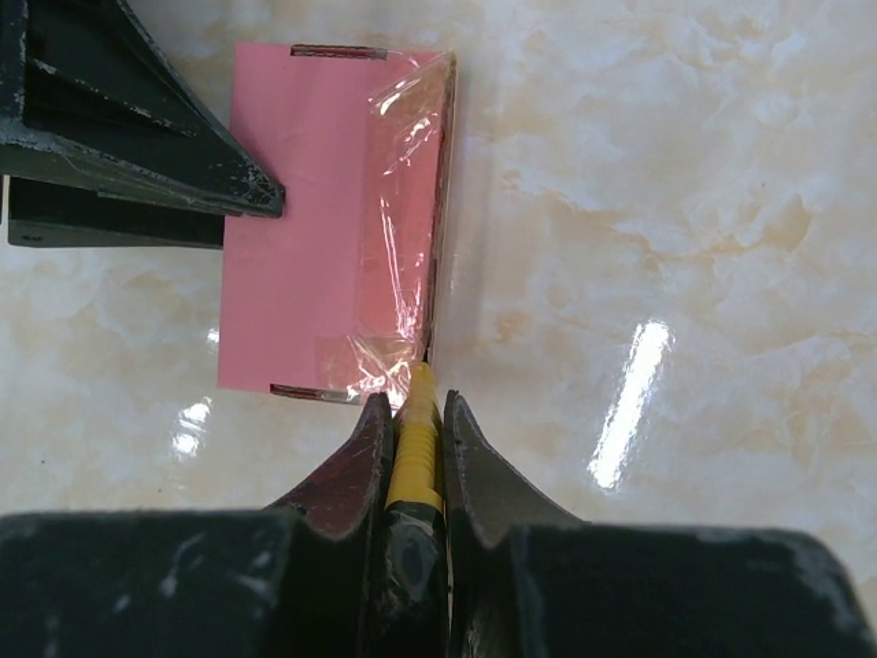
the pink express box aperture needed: 79 mm
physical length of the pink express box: 127 mm
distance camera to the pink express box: 197 mm
